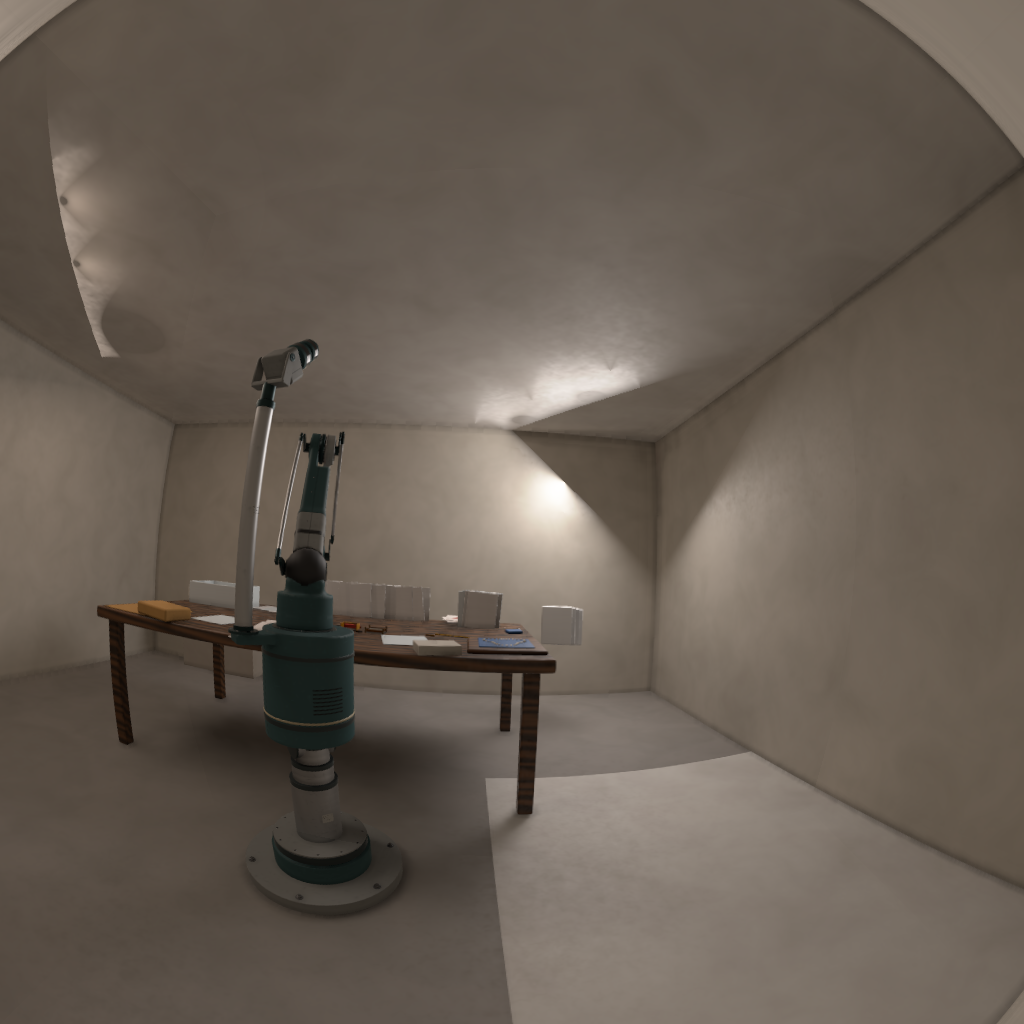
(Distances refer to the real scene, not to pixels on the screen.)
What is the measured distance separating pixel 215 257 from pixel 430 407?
7.031 ft

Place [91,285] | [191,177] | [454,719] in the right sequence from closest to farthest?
[191,177] → [91,285] → [454,719]

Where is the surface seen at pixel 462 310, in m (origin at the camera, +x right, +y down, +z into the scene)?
(-0.251, -1.022, 2.054)

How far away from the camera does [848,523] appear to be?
162.5 cm

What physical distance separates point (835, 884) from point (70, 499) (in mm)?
4993

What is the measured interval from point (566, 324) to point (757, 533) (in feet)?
5.463

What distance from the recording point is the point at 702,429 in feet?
10.270

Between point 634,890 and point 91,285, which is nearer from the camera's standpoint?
point 634,890

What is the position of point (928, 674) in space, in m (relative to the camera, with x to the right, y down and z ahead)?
(1.591, 0.621, 1.049)

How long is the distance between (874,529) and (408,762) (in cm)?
259.3

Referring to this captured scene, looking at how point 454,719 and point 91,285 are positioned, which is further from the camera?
point 454,719

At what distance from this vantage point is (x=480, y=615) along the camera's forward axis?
8.387 feet

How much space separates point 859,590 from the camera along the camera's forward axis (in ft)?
4.977

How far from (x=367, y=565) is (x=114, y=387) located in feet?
9.445

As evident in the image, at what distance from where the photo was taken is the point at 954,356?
37.91 inches

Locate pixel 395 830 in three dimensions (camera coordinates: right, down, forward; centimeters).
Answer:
(-46.9, 128.3, 139.8)

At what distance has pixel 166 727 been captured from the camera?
1804 millimetres

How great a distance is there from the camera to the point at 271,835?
3.682 ft

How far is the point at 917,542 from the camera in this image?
47.41 inches

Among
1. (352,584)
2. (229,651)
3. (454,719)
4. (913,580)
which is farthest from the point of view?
(229,651)

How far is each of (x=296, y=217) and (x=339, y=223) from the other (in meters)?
0.181

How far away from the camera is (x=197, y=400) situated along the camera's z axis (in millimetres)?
3072

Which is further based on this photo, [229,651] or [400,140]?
[229,651]
